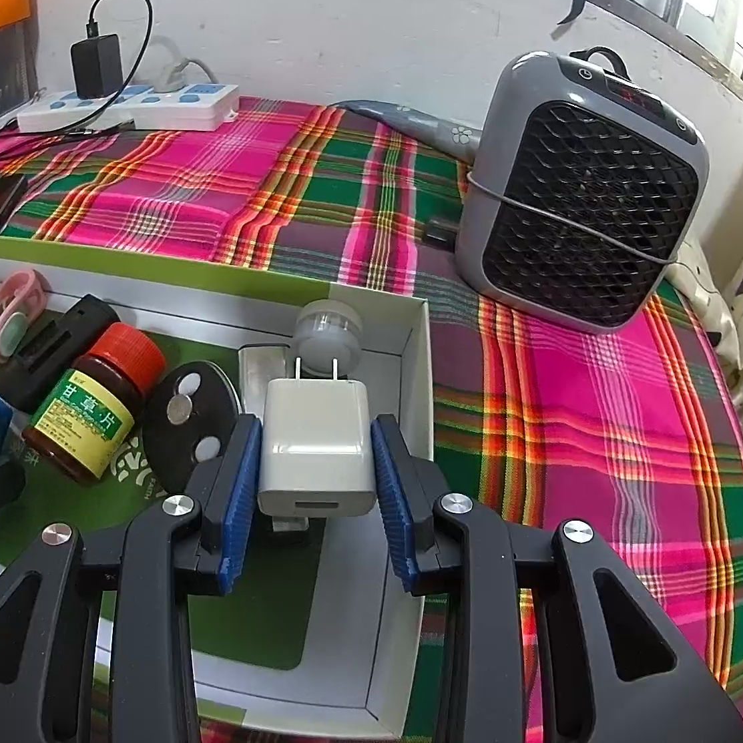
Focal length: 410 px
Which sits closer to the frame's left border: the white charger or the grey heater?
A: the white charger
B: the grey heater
A: the white charger

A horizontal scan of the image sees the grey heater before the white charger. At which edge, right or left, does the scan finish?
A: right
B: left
B: left

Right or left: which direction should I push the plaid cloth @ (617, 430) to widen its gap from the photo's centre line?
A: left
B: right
B: right

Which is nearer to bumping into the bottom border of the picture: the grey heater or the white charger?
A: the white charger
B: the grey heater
A: the white charger

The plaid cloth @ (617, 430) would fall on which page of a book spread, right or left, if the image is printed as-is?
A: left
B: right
B: right

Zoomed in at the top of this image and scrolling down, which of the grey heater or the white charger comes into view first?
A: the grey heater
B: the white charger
A: the grey heater

